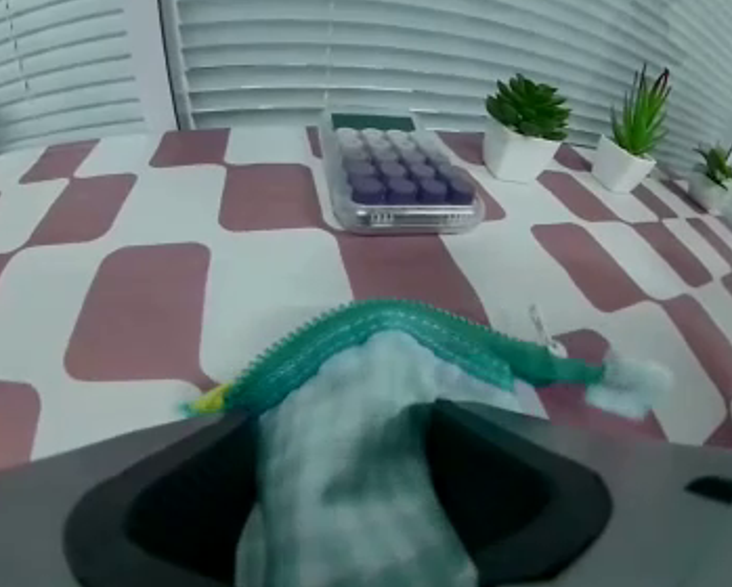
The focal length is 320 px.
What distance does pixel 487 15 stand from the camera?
250 mm

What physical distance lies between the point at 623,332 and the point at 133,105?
441 millimetres

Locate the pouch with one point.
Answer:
(366, 541)

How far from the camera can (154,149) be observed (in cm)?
21.8

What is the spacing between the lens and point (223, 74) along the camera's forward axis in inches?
9.73

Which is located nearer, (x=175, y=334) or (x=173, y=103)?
(x=175, y=334)

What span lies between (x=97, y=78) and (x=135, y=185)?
0.162 meters

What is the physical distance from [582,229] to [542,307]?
112 millimetres

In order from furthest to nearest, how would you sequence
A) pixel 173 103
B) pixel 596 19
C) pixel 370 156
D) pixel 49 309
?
pixel 596 19
pixel 173 103
pixel 370 156
pixel 49 309

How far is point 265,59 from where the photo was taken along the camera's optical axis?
247mm

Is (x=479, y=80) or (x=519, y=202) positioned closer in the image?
(x=519, y=202)

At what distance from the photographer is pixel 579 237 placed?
219 mm

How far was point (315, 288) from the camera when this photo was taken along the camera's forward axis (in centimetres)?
15.3

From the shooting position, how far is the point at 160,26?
0.177 metres

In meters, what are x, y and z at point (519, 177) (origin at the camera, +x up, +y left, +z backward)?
(0.099, -0.136, -0.254)

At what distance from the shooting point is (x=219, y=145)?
9.17 inches

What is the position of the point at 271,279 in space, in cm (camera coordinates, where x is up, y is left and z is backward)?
(0.6, 4.6, -15.2)

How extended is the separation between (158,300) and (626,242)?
1.099ft
